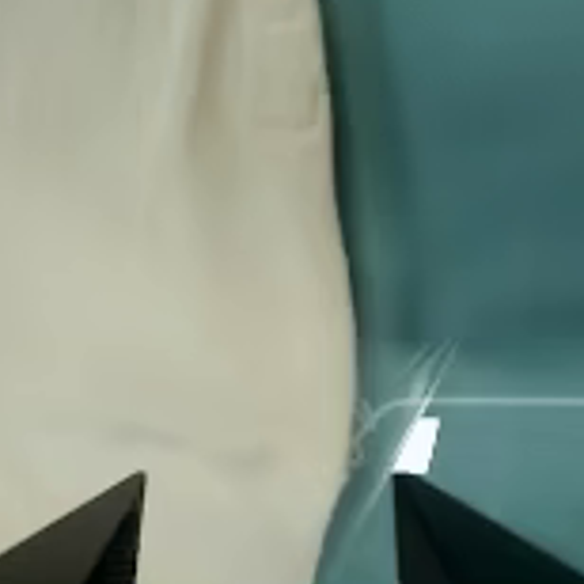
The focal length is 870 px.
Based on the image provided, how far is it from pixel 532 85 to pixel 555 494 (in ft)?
0.27

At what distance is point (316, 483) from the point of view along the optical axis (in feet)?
0.71

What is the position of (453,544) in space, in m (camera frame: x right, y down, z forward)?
(0.029, 0.045, 0.156)

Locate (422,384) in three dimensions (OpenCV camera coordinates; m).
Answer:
(0.028, 0.020, 0.183)

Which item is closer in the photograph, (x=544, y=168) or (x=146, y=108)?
(x=544, y=168)

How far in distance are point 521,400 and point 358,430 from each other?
4.3cm

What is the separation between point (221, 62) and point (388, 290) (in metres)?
0.06

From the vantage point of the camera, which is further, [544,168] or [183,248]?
[183,248]

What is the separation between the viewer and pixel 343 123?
0.548 ft

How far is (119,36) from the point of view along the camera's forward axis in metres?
0.19

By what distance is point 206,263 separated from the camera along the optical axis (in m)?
0.20

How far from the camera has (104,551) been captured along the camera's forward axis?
15.5cm

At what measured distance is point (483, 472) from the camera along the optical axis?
185 mm

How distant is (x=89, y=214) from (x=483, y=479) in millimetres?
117

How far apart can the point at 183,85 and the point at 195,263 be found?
0.04 meters

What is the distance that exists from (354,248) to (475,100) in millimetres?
41

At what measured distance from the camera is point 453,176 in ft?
0.52

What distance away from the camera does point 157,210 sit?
20.5cm

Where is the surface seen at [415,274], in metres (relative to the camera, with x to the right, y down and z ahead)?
(0.024, -0.003, 0.172)

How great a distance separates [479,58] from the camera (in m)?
0.15

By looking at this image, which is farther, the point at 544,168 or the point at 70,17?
the point at 70,17
